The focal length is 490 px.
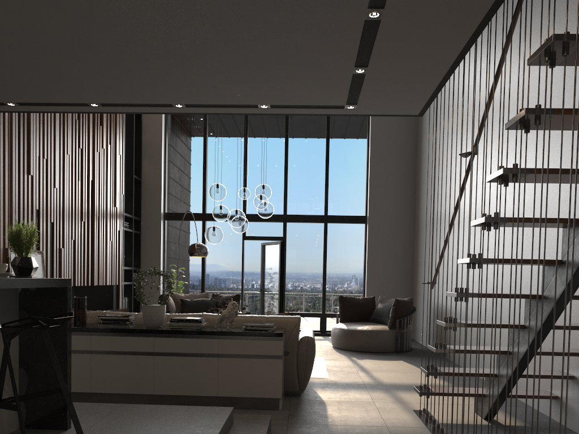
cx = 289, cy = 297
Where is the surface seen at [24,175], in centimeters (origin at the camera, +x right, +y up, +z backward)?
(-310, 142, -577)

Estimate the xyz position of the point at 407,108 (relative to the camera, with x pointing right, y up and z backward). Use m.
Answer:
(1.00, 1.61, -4.20)

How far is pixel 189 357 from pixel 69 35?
8.49 ft

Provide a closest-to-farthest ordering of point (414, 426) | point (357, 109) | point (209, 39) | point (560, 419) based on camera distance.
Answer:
1. point (560, 419)
2. point (209, 39)
3. point (414, 426)
4. point (357, 109)

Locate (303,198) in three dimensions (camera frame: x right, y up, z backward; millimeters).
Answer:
(304, 2100, -10443)

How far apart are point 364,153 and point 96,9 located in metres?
8.19

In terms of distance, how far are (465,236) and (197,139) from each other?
6205mm

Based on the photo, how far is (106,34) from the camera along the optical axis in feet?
9.94

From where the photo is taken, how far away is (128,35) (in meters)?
3.04

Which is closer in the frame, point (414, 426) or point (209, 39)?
point (209, 39)

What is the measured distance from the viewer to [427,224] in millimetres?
9082

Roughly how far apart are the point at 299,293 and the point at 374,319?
2149 millimetres

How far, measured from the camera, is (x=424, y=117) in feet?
31.0

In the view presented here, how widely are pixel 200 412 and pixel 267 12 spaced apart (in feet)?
8.24

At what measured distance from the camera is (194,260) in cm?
1057

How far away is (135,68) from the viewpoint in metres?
3.51

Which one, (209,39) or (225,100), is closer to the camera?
(209,39)

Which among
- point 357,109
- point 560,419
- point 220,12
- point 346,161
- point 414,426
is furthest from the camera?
point 346,161

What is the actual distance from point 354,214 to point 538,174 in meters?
7.93

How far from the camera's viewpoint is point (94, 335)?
446cm

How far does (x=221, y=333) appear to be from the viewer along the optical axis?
14.4 feet

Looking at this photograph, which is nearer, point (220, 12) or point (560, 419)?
point (560, 419)

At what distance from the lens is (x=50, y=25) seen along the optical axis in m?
2.93
